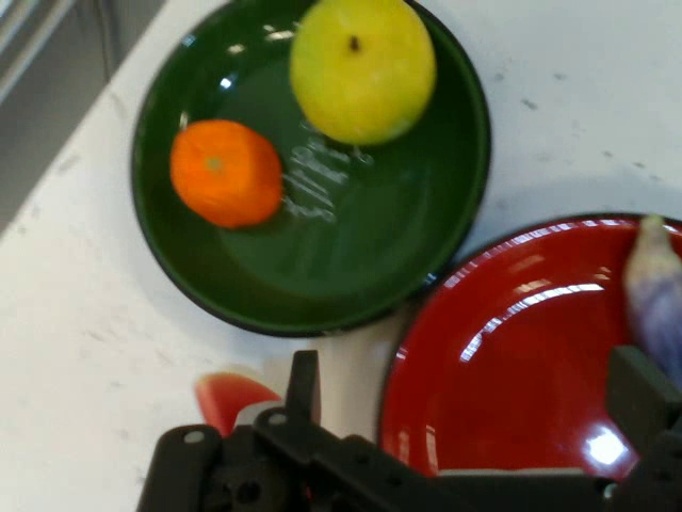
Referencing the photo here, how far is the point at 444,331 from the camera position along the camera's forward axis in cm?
36.5

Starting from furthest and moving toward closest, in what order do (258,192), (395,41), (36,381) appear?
(36,381) → (258,192) → (395,41)

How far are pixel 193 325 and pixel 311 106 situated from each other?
15.9 centimetres

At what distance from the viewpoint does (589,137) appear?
0.384 m

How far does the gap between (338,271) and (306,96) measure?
0.352 ft

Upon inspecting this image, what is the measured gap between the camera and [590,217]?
0.342 metres

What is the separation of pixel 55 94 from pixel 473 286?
526mm

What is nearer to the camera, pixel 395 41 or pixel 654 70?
pixel 395 41

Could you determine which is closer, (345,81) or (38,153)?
(345,81)

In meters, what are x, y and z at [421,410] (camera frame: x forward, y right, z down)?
(0.369, 0.045, 0.089)

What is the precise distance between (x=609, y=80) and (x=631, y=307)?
5.45 inches

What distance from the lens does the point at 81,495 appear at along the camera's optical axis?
1.337ft

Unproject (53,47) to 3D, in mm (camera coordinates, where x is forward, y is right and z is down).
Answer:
(573, -253, -183)

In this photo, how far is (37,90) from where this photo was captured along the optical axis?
2.149ft

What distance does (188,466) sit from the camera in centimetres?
11.2

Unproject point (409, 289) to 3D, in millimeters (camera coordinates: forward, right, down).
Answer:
(360, 38, 19)

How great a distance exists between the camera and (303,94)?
0.361 metres

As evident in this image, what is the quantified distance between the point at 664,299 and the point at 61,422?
0.365 meters

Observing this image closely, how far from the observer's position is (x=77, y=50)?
0.671 metres

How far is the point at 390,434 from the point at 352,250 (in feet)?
0.370

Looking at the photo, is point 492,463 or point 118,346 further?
point 118,346

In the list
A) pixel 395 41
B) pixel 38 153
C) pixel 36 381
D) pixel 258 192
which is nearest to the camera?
pixel 395 41

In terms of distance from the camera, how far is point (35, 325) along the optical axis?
1.432ft
